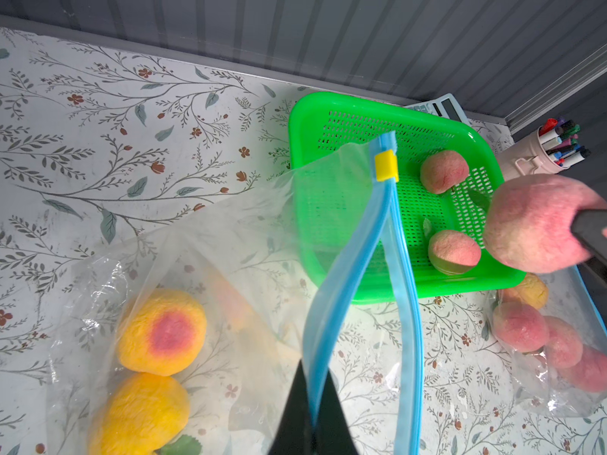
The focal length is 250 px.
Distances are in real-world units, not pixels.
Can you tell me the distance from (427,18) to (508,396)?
610mm

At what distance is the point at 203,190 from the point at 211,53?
0.230 metres

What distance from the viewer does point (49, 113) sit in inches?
12.70

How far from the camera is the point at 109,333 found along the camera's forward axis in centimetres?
26.5

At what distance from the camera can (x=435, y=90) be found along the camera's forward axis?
1.876 feet

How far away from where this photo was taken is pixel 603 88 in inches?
21.33

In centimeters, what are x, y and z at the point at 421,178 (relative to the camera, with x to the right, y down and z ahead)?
(22.0, -8.5, 46.1)

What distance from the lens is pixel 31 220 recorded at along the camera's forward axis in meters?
0.285

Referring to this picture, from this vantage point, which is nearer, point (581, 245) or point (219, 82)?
point (581, 245)

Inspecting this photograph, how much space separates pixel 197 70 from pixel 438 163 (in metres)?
0.421

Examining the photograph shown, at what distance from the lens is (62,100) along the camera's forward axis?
33.2 centimetres

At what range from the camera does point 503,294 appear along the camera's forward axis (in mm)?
424

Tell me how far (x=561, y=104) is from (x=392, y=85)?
466 millimetres

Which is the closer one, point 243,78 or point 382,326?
point 382,326

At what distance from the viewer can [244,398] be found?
26.6 cm

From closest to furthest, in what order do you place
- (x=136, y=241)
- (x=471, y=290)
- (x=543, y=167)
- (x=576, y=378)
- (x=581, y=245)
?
(x=581, y=245) < (x=136, y=241) < (x=471, y=290) < (x=576, y=378) < (x=543, y=167)

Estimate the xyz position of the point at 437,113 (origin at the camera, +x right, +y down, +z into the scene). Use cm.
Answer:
(29.1, -22.9, 53.5)
